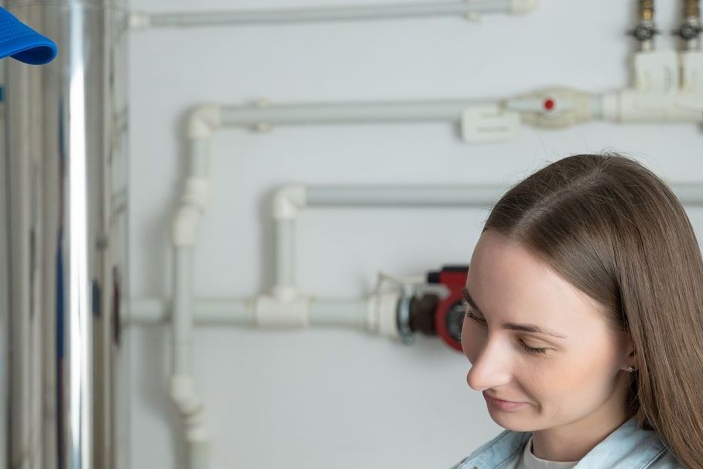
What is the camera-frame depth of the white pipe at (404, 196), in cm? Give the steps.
Edge pixels: (306, 195), (500, 197)
True size across the view ≈ 35.6 cm
Size in the image = √((500 - 306)² + (197 - 195)²) = 194 px
Focal length ≈ 1240 px
Depth = focal length × true size / size in the image = 1240 × 35.6 / 194 = 227.5 cm
